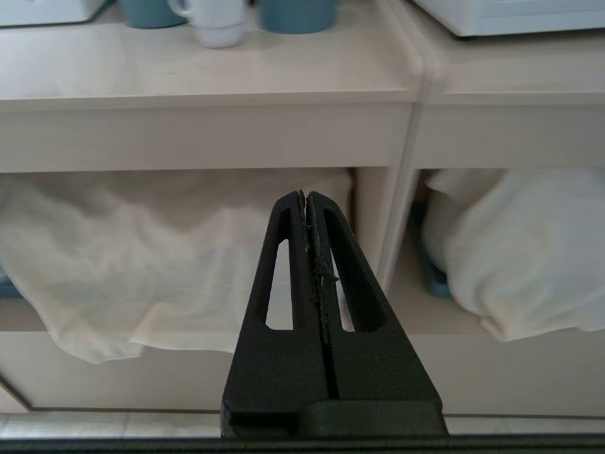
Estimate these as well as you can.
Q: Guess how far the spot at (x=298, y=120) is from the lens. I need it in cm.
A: That's 46.7 cm.
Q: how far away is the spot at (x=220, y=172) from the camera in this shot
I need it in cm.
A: 79.7 cm, roughly.
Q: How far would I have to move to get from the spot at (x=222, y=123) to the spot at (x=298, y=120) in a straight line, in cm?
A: I'd say 8.6 cm.
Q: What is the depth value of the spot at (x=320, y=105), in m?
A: Depth: 0.455 m.
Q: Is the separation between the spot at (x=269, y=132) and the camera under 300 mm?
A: no
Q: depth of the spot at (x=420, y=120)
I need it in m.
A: Around 0.475 m.
